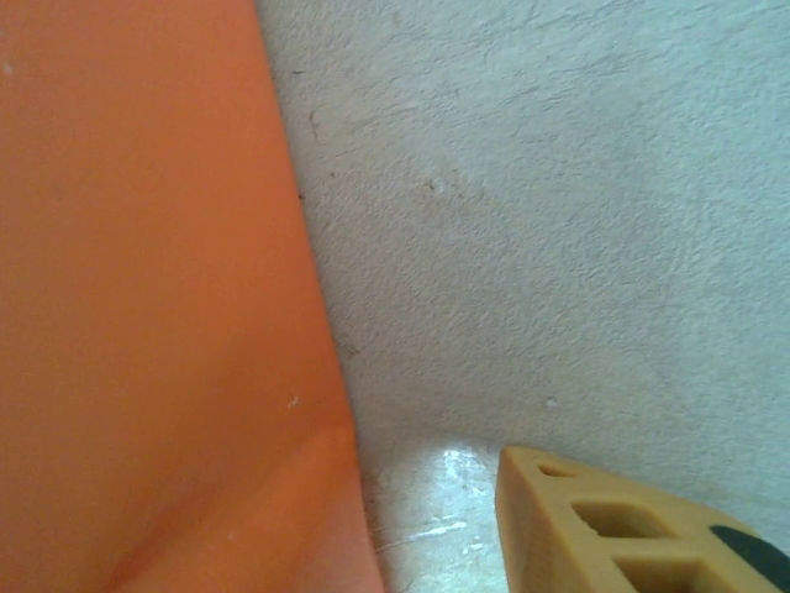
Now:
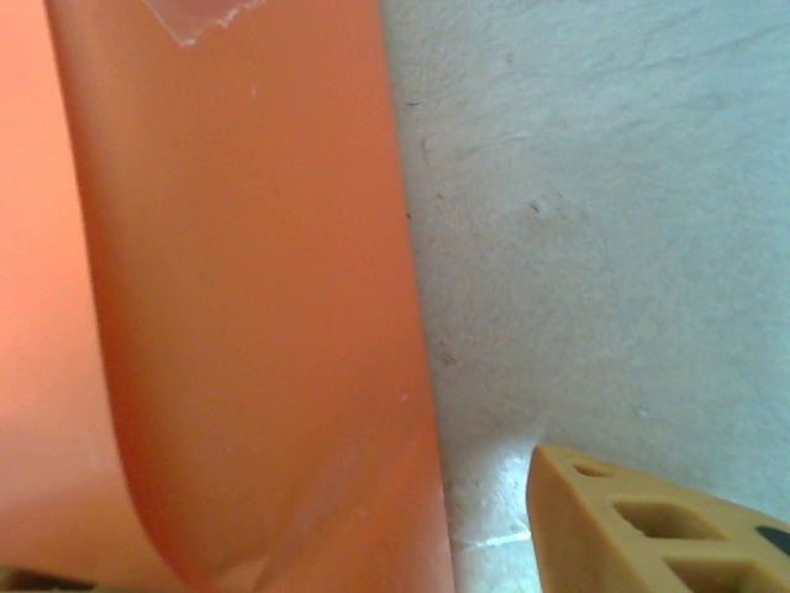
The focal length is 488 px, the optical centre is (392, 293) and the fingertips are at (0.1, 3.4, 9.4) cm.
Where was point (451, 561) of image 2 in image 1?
[369, 560]
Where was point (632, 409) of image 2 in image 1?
[539, 399]
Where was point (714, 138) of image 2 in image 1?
[611, 106]
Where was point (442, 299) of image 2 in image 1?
[342, 287]
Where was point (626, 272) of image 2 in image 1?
[527, 254]
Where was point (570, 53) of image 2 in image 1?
[459, 12]
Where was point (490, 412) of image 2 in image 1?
[397, 404]
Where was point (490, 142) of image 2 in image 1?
[380, 114]
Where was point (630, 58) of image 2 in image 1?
[521, 16]
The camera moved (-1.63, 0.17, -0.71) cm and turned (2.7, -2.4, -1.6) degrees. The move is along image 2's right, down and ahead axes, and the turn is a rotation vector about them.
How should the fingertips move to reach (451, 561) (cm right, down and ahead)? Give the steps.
Match in image 1: (369, 560)
Lens distortion: small
Corrected for the turn = (369, 560) rotated by (-2.7, 2.4, 1.6) degrees = (381, 590)
Disparity in x = 381 - 451 = -70 px
Pixels from centre = 381 - 392 = -11 px
Depth = (focal length * move right - pixels from centre * move ahead) / disparity = (488 * (-1.63) - (-11) * (-0.71)) / (-70) = (-795.44 - 7.81) / (-70) = -803.25 / (-70) = 11.5 cm
Right of the camera = (x - centre x) * depth / focal length = (451 - 392) * 11.5 / 488 = 1.4 cm
Down from the camera = (y - centre y) * depth / focal length = (561 - 293) * 11.5 / 488 = 6.3 cm
From the fingertips = (right, down, depth) - fingertips = (1.4, 6.3, 11.5) - (0.1, 3.4, 9.4) = (1.3, 2.9, 2.1) cm
Between the fingers? no
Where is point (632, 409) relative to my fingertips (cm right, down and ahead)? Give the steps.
Match in image 1: (539, 399)
Lens distortion: small
Corrected for the turn = (539, 399) rotated by (-2.7, 2.4, 1.6) degrees = (560, 429)
Disparity in x = 560 - 632 = -72 px
Pixels from centre = 560 - 392 = 168 px
Depth = (focal length * move right - pixels from centre * move ahead) / disparity = (488 * (-1.63) - 168 * (-0.71)) / (-72) = (-795.44 - (-119.28)) / (-72) = -676.16 / (-72) = 9.4 cm
Right of the camera = (x - centre x) * depth / focal length = (632 - 392) * 9.4 / 488 = 4.6 cm
Down from the camera = (y - centre y) * depth / focal length = (409 - 293) * 9.4 / 488 = 2.2 cm
From the fingertips = (right, down, depth) - fingertips = (4.6, 2.2, 9.4) - (0.1, 3.4, 9.4) = (4.5, -1.2, 0.0) cm
Between the fingers? maybe
